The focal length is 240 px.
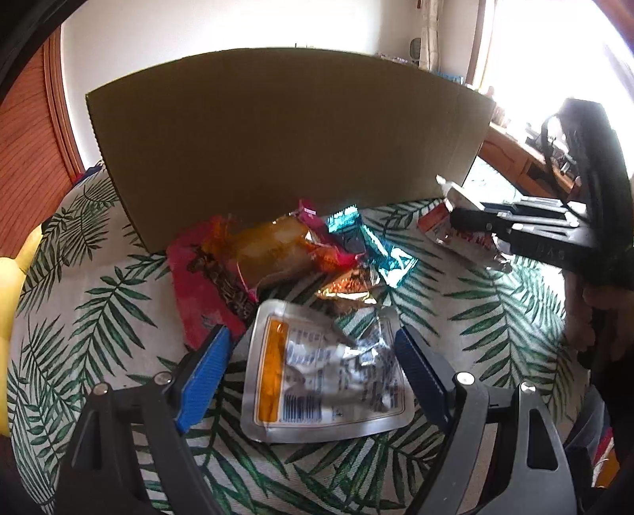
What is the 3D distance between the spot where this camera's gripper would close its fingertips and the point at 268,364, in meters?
0.04

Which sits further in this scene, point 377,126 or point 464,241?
point 464,241

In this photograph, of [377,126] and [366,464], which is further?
[377,126]

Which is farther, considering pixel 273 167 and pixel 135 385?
pixel 273 167

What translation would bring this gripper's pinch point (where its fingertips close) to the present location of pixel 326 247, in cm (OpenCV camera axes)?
(0.6, -4.3, 0.3)

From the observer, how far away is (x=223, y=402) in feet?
0.32

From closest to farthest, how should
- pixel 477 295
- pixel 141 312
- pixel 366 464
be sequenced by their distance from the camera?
pixel 366 464
pixel 141 312
pixel 477 295

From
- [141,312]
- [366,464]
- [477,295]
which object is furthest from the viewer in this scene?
[477,295]

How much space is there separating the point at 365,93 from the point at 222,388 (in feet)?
0.57

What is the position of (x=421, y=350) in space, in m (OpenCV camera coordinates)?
(0.043, 0.036, 0.087)

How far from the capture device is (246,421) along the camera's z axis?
0.09m

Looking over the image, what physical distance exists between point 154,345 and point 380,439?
12.7 cm

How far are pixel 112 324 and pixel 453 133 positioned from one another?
0.29m

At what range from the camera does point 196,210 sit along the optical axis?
13.7cm

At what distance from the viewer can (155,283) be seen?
13.3cm

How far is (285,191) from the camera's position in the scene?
0.15 meters

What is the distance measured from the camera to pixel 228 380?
10.3 cm

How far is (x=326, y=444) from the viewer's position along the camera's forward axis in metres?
0.09

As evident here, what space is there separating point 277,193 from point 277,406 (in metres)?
0.12

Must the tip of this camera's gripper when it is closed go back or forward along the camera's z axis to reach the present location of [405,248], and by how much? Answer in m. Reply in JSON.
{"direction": "forward", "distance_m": 0.041}

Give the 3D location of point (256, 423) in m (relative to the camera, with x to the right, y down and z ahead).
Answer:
(-0.026, 0.070, 0.087)

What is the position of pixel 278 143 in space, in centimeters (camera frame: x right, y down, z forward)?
(-2.1, -6.6, 12.3)

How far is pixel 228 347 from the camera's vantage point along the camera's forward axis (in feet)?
0.35

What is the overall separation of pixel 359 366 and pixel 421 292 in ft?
0.23

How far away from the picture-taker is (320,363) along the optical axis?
10.2 cm

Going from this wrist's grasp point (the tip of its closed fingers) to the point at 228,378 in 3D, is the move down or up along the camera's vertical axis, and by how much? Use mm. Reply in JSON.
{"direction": "down", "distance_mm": 22}

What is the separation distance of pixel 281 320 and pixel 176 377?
0.182 ft
